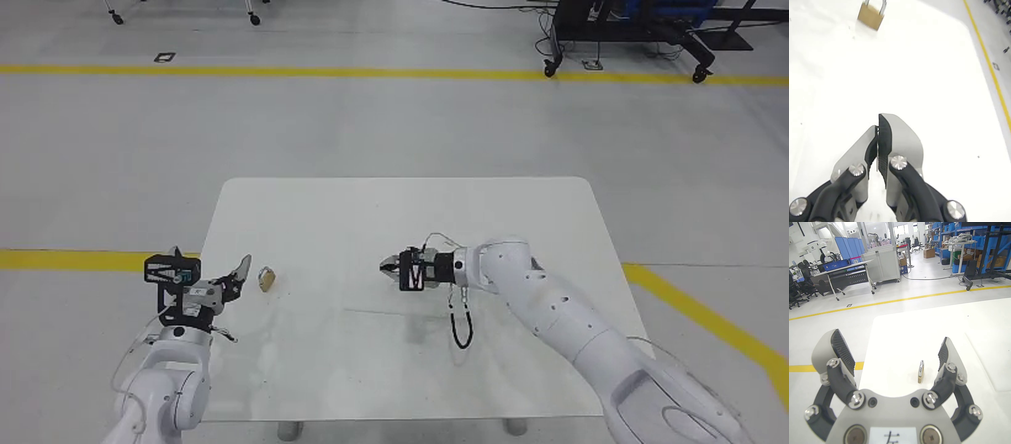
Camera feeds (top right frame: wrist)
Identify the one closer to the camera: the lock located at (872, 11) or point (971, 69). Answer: the lock located at (872, 11)
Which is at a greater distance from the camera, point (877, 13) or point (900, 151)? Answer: point (877, 13)
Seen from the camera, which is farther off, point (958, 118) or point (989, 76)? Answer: point (989, 76)
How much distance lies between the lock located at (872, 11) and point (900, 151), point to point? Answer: 28.9 cm
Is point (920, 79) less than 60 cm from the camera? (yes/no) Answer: yes
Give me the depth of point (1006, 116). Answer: 189.9 cm
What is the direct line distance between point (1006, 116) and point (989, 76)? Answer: 50.6 cm
